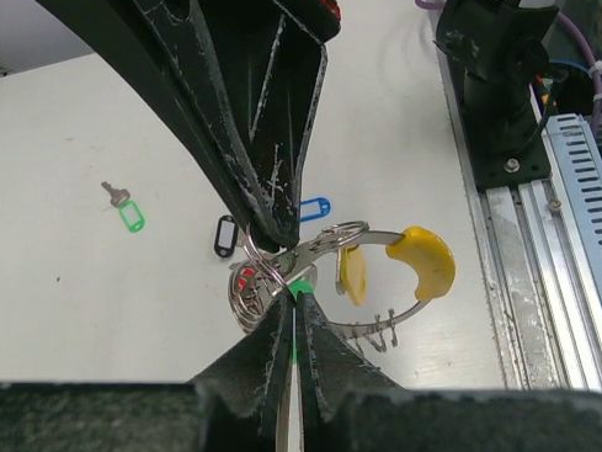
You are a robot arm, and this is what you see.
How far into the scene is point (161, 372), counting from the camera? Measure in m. 0.472 meters
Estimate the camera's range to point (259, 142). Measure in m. 0.162 meters
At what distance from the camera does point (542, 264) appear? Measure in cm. 43.0 centimeters
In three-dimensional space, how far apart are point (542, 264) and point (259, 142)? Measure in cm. 35.8 centimeters
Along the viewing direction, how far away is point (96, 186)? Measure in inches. 24.1 inches
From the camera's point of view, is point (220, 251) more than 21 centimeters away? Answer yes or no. yes
